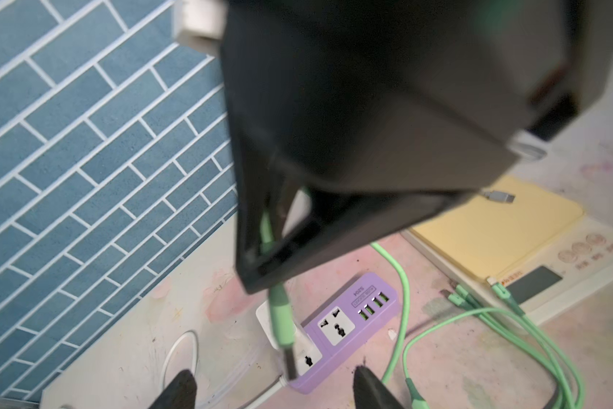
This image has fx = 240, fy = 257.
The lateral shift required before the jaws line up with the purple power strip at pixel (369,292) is 11.8 centimetres to the right.
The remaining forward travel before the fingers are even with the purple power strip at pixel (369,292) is 17.4 centimetres.
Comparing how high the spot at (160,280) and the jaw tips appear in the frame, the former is higher.
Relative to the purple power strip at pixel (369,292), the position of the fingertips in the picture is lower.
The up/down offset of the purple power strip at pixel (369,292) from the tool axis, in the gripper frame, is 10.9 centimetres down.
